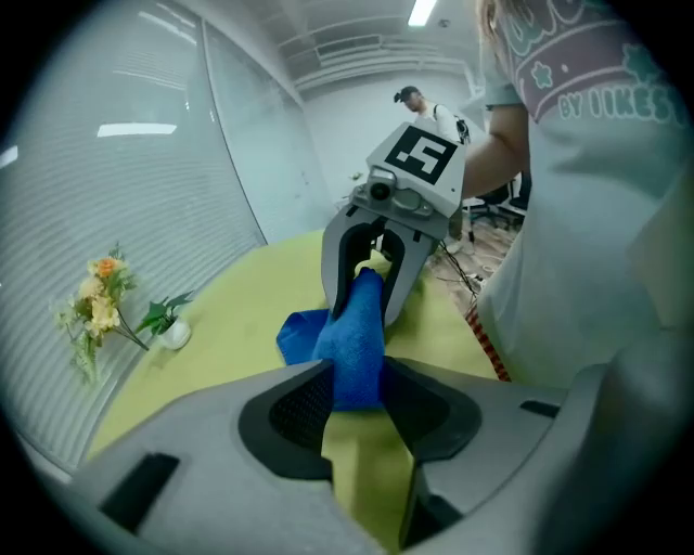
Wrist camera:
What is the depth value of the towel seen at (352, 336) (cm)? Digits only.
11.2
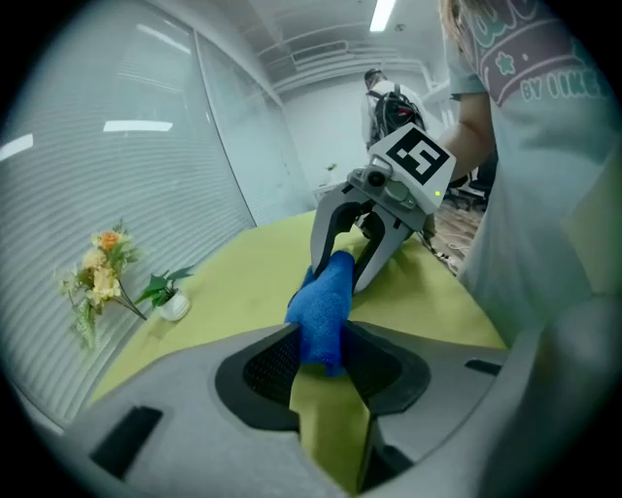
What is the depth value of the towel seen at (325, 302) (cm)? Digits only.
11.0
